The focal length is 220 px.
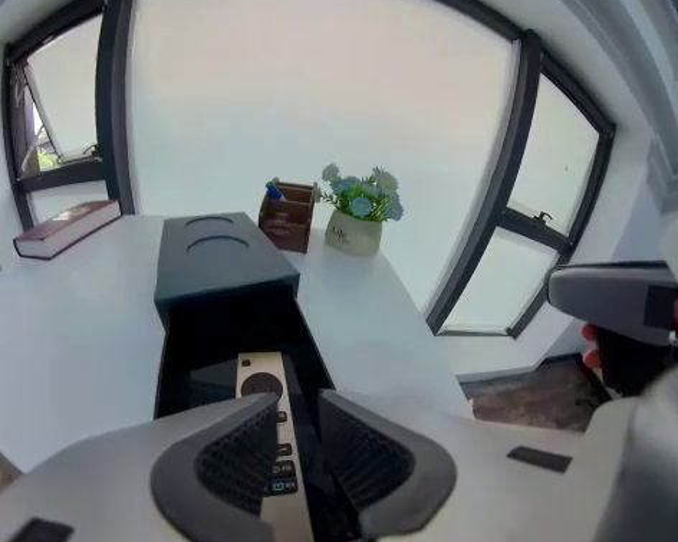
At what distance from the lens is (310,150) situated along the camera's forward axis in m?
0.781

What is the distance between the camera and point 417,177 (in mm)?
893

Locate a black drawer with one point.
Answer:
(187,358)

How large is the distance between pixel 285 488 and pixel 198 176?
39.22 inches

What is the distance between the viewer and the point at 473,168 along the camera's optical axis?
90.0cm

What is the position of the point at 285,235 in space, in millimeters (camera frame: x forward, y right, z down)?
(406, -102, -70)

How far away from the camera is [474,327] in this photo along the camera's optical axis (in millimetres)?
1457

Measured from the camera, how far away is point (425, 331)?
0.303 m

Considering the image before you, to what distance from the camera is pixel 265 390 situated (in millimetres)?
150

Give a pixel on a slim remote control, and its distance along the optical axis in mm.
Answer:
(259, 387), 152 mm

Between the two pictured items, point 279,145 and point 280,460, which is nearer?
point 280,460

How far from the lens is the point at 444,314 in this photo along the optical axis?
3.986 ft

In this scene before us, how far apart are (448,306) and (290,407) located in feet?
4.047

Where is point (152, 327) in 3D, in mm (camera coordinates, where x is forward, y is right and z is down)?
(189, -213, 63)

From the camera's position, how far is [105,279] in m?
0.225

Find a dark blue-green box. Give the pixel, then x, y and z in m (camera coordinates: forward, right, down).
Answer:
[216,249], at (0.241, -0.150, -0.029)

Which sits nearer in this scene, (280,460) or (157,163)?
(280,460)

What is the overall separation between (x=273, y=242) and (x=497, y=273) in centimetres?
138.1

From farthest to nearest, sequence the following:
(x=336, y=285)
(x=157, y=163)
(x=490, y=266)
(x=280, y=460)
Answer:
(x=490, y=266)
(x=157, y=163)
(x=336, y=285)
(x=280, y=460)

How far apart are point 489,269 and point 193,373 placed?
146.8 cm
